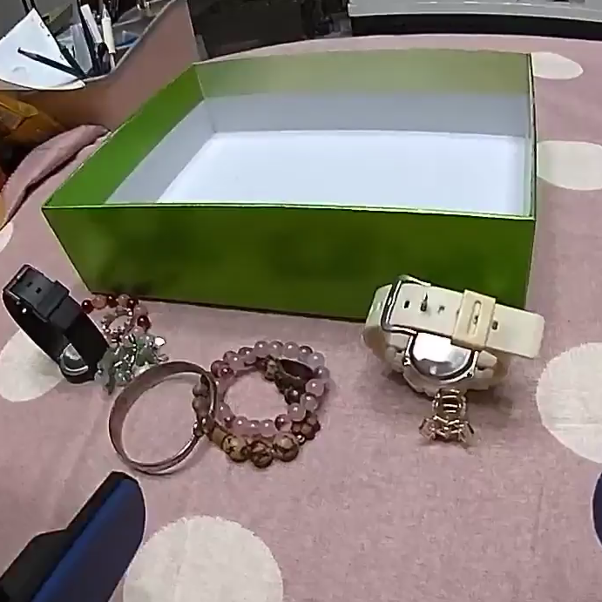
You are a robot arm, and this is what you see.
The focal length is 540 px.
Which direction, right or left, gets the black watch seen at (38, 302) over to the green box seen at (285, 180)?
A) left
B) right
B

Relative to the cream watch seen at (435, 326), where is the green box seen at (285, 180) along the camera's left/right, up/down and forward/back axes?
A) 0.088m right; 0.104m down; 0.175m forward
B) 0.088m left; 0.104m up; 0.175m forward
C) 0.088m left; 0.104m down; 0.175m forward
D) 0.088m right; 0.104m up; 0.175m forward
B

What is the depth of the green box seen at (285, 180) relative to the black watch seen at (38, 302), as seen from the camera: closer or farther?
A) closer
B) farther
B

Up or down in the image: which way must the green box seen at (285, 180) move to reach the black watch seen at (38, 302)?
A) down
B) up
A

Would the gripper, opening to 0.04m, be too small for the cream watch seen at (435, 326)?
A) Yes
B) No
A

